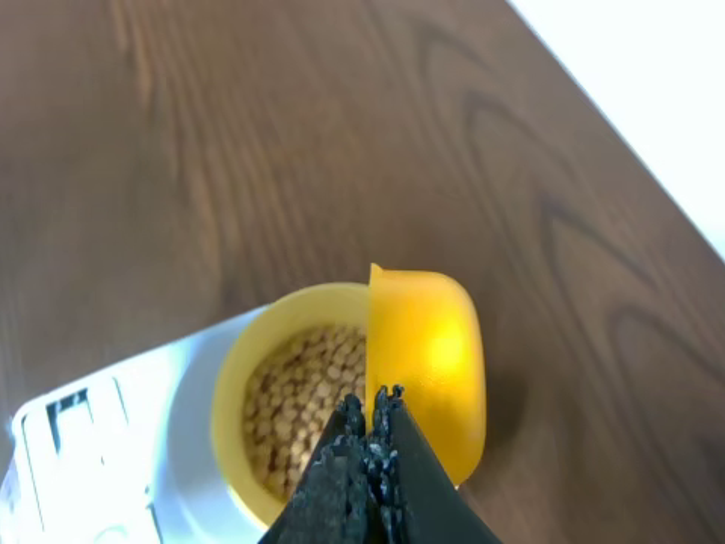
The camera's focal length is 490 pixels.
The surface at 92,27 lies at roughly 40.3cm from the camera.
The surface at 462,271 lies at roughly 34.9cm from the camera.
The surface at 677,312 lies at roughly 35.5cm from the camera.
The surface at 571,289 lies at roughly 35.3cm from the camera.
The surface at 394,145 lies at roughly 38.7cm from the camera.
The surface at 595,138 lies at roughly 41.3cm from the camera.
